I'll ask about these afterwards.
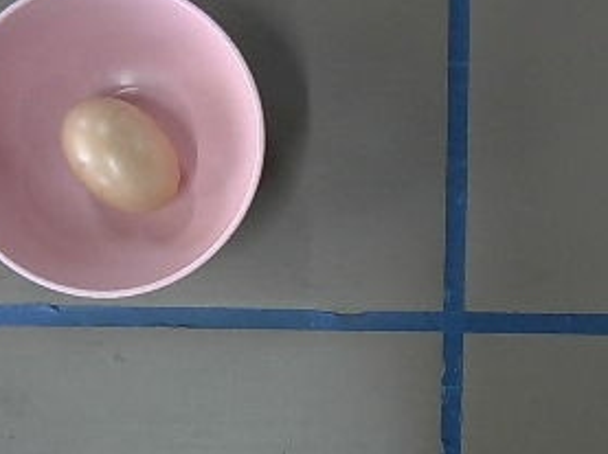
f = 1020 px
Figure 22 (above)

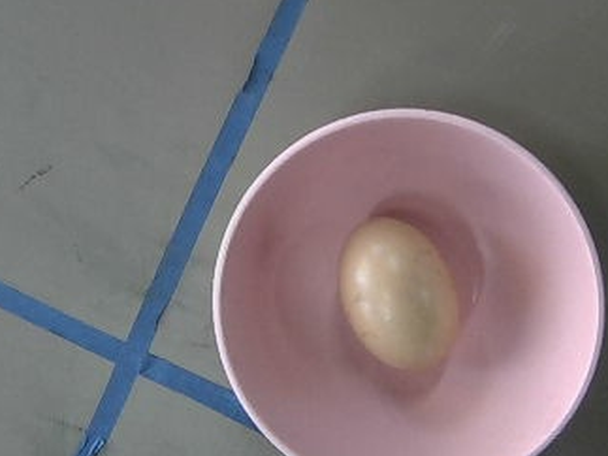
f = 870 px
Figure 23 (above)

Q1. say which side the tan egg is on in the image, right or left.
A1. right

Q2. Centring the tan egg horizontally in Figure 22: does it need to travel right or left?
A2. right

